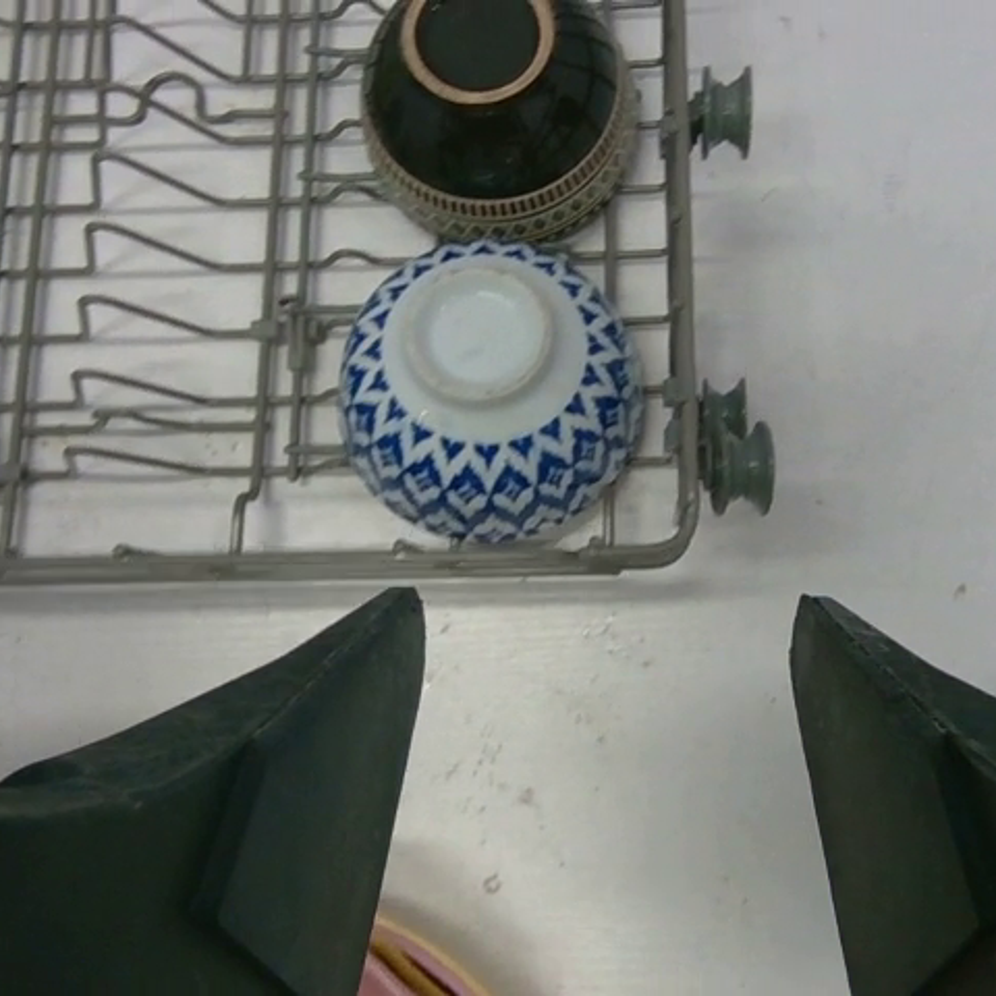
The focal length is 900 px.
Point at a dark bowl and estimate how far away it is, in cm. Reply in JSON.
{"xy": [496, 94], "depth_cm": 31.2}
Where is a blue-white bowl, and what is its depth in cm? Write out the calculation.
Location: (490, 368)
Edges: (341, 391), (640, 391)
Size in pixels = 640 - 341 = 299 px
Actual size ~ 10.5 cm
Distance from the camera = focal length * actual size / size in pixels = 900 * 10.5 / 299 = 31.6 cm
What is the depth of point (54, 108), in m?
0.388
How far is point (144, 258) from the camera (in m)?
0.377
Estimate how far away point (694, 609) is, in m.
0.350
